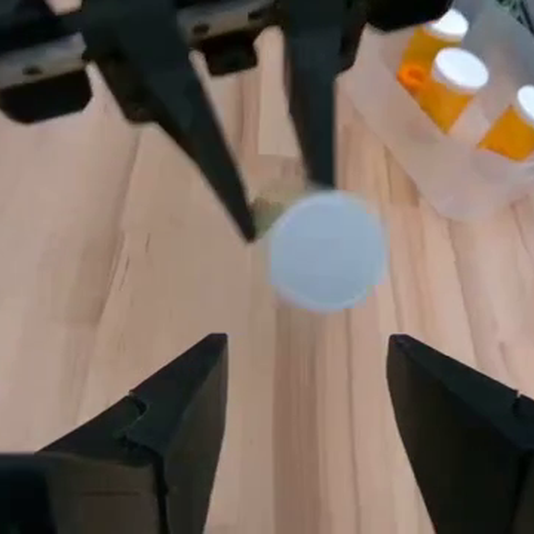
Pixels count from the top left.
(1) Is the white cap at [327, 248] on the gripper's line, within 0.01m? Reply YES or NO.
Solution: NO
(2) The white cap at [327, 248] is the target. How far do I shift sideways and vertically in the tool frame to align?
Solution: right by 0.002m, up by 0.022m
